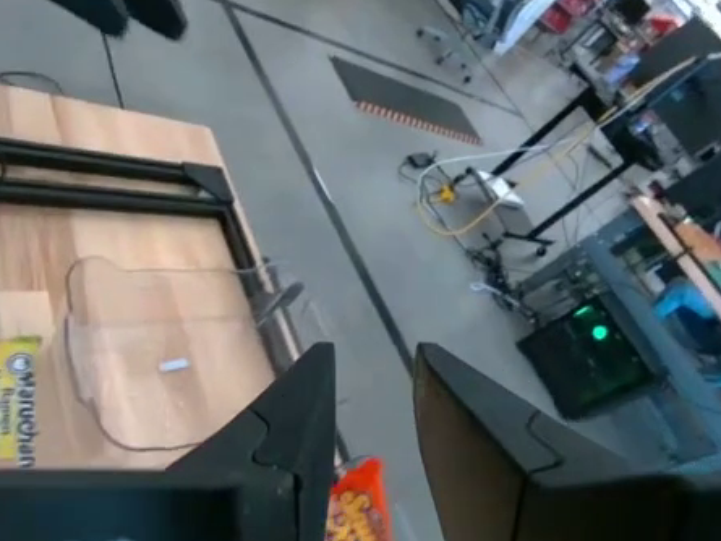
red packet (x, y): 354,512
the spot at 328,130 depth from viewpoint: 275 cm.
